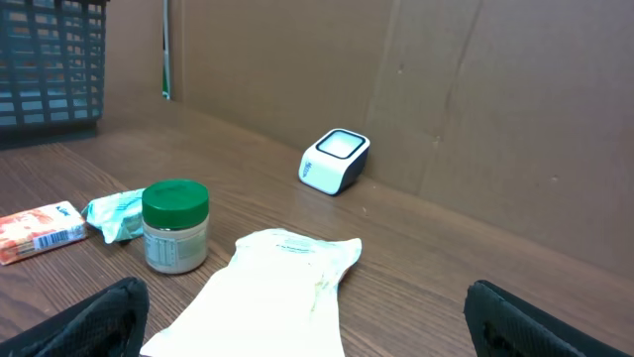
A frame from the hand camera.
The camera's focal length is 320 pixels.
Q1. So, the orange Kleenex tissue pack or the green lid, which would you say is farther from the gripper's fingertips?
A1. The orange Kleenex tissue pack

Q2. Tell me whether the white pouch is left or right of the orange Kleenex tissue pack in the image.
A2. Right

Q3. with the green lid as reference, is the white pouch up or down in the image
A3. Down

